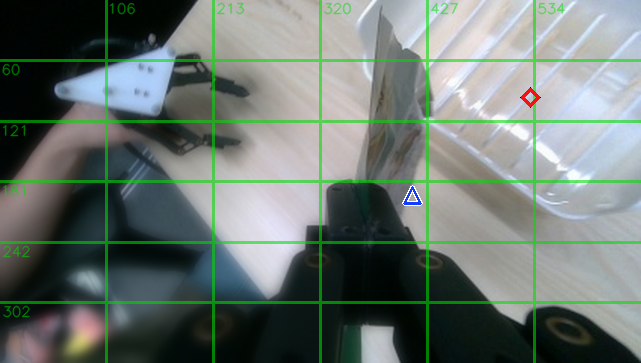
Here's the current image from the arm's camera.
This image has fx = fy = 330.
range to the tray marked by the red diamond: 30 centimeters
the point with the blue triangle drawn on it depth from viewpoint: 32 centimeters
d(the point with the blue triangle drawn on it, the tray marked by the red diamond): 14 centimeters
